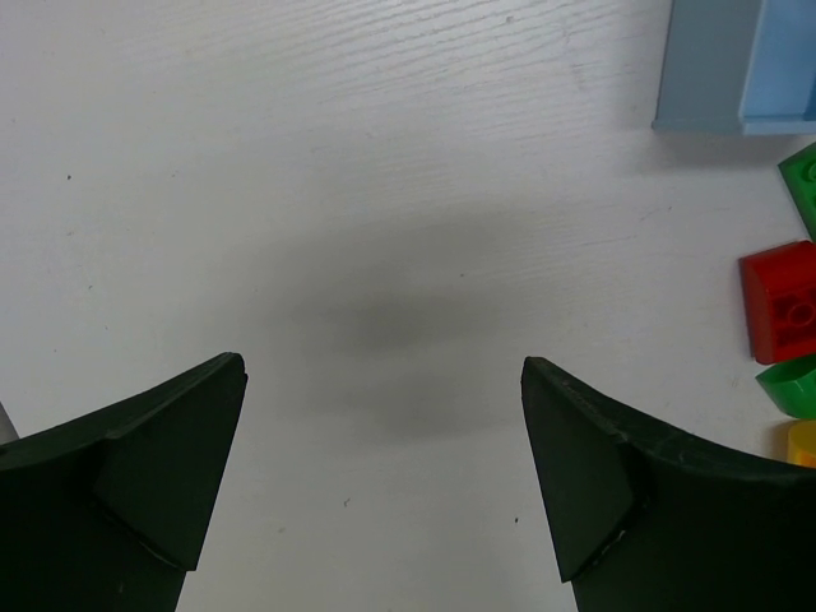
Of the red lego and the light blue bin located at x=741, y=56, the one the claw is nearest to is the light blue bin.
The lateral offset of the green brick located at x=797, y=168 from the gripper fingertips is one hundred ninety-seven millimetres to the right.
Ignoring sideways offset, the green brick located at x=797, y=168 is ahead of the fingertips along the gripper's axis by one hundred twenty-four millimetres.
